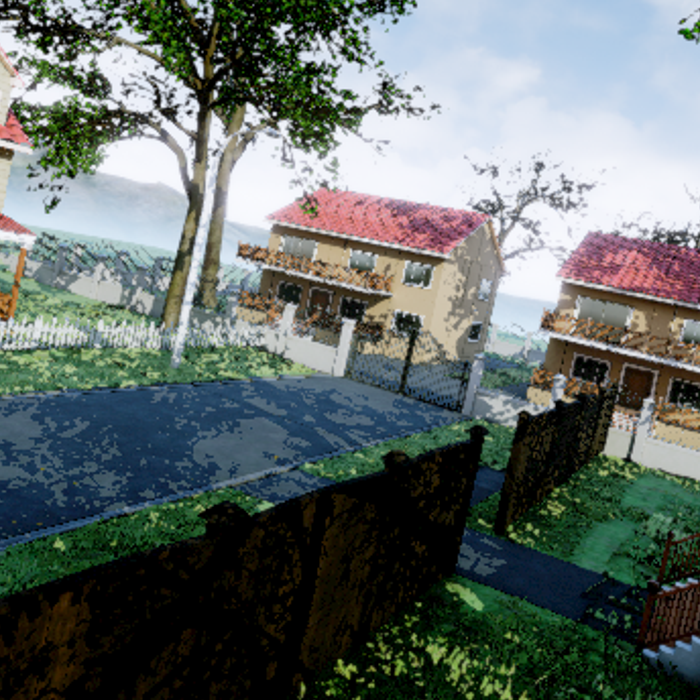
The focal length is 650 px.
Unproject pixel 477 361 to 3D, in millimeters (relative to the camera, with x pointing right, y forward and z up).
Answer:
(5236, 25893, -398)

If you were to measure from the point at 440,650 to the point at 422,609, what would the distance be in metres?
1.23

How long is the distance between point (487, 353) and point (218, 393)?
35973 millimetres

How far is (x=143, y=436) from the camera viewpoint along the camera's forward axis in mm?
16301

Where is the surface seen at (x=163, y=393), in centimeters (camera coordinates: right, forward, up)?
(-542, 2063, -123)

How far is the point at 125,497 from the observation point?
12749 mm

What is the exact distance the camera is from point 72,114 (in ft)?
86.3

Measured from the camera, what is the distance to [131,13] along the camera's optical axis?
2401 cm

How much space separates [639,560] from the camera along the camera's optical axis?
1319 cm

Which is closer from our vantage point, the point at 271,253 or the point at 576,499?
the point at 576,499

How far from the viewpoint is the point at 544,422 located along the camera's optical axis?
48.2 ft

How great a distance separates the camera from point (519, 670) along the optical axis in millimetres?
8720

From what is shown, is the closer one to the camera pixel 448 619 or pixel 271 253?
pixel 448 619

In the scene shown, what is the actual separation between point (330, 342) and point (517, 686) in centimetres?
3169

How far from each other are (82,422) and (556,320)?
2236 centimetres

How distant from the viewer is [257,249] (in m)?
41.3

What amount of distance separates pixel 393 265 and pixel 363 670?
3257cm

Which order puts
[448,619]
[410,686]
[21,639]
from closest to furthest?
1. [21,639]
2. [410,686]
3. [448,619]

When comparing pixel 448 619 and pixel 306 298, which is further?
pixel 306 298

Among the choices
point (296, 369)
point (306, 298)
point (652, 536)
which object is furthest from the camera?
point (306, 298)

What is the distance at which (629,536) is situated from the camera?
14.6 m

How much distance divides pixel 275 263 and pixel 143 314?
8.65 m

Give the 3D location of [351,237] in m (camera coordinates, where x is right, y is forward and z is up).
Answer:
(0.26, 40.34, 7.10)
